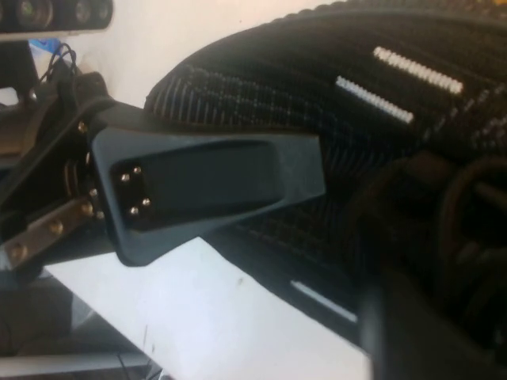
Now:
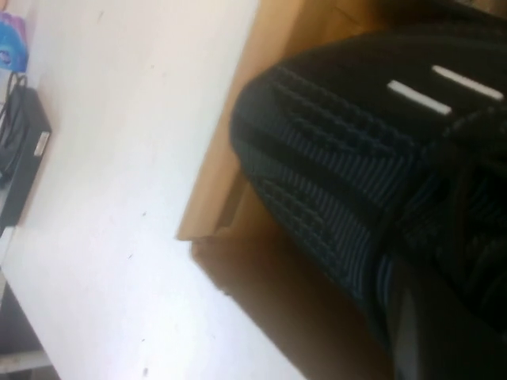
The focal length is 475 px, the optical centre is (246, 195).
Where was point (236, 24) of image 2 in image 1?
out of view
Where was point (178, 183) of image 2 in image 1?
hidden
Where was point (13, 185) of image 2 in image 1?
hidden
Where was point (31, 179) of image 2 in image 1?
hidden
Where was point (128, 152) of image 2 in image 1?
hidden
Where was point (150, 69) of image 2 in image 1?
[249, 16]
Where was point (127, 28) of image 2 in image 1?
out of view
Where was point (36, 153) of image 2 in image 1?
hidden
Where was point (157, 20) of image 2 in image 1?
out of view
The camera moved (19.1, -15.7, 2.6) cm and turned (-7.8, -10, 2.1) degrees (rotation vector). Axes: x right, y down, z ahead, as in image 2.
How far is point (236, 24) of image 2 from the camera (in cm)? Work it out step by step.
Same point in image 1: out of view, so can't triangulate
Depth: about 40.7 cm
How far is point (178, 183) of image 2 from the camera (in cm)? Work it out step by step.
Same point in image 1: hidden, so can't triangulate
Depth: about 44.7 cm
